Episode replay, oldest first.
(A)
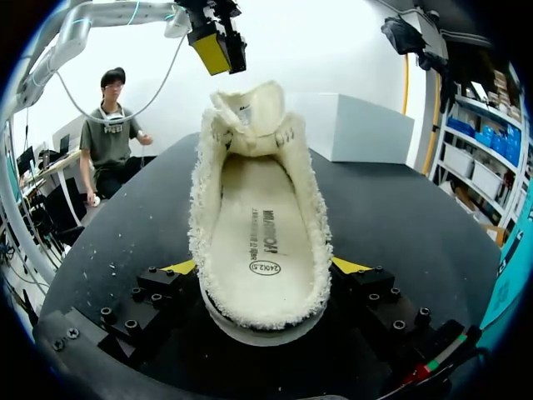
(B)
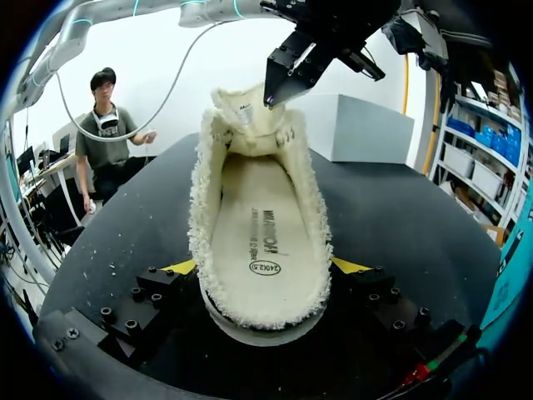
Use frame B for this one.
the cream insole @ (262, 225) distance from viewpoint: 0.133 meters
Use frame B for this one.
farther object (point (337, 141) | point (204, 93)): Point (204, 93)
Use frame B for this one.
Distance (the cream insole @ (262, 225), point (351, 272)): 0.075 meters
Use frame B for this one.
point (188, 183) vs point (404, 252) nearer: Point (404, 252)
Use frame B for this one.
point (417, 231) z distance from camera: 0.155 meters
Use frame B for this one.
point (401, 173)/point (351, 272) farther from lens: Point (401, 173)
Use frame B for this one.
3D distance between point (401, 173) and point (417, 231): 0.237 meters
